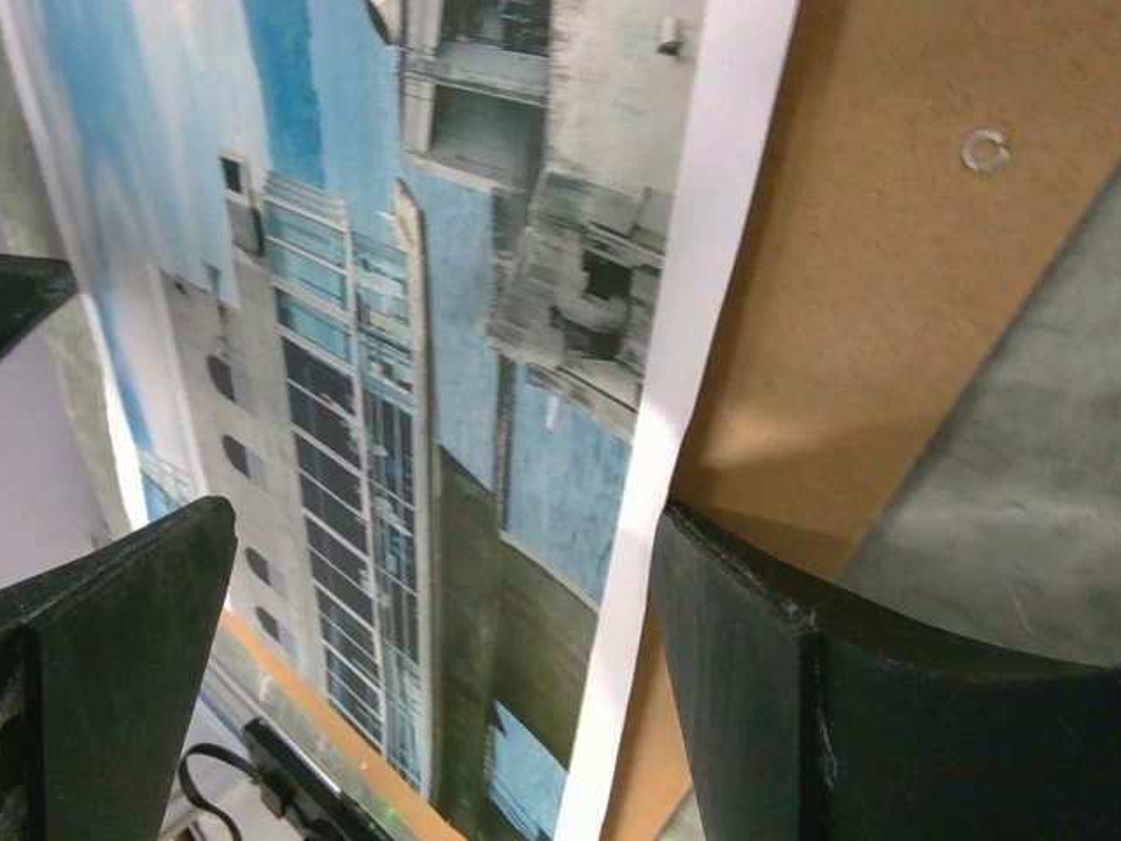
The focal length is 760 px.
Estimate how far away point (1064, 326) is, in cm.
9.6
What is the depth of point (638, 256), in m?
0.132
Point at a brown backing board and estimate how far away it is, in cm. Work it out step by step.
Location: (901, 246)
Edge pixels: (772, 137), (1019, 307)
Apparent size = √((1019 - 772)² + (307 - 137)²) = 300 px
Real size ≈ 3.9 cm
Depth = focal length × real size / apparent size = 760 × 3.9 / 300 = 9.9 cm
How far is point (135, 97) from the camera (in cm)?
23.6
